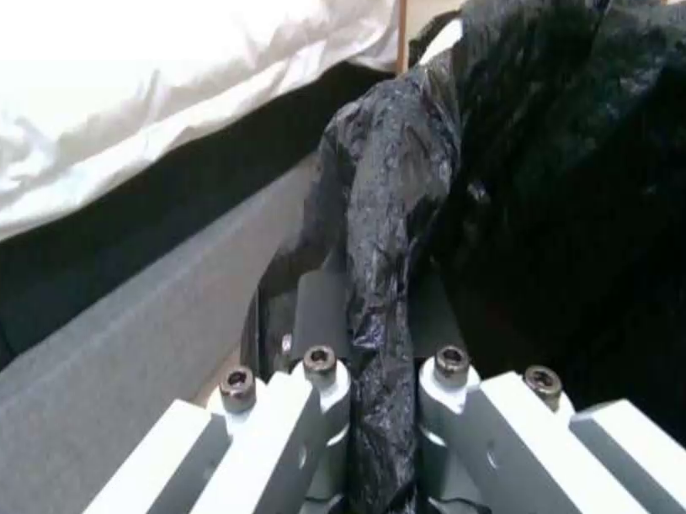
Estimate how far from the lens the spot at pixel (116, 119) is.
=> 39.8 cm
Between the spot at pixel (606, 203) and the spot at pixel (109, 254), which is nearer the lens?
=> The spot at pixel (606, 203)
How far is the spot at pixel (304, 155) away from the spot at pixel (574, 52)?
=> 64.1 cm
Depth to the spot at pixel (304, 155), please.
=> 76.5 cm
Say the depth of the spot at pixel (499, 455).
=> 7.8 cm
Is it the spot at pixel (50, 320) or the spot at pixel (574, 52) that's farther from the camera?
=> The spot at pixel (50, 320)
